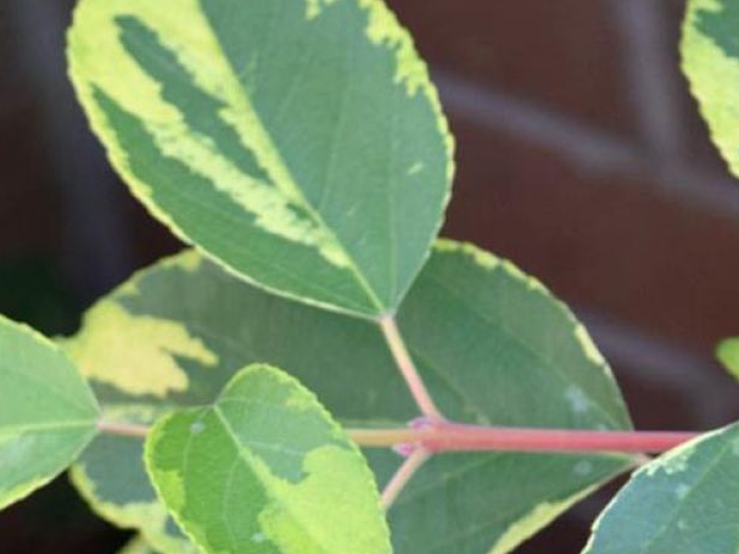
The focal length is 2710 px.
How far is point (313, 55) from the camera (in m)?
0.415
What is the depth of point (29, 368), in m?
0.392
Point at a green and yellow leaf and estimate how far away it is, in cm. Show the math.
Pixel: (363, 386)
Endpoints: (73, 357), (627, 421)
Span in pixels = √((627 − 73)² + (421 − 357)²) = 558 px
True span ≈ 9.0 cm
Distance = focal length × true span / span in pixels = 2710 × 9.0 / 558 = 43.7 cm
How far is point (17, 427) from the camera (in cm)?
38.9
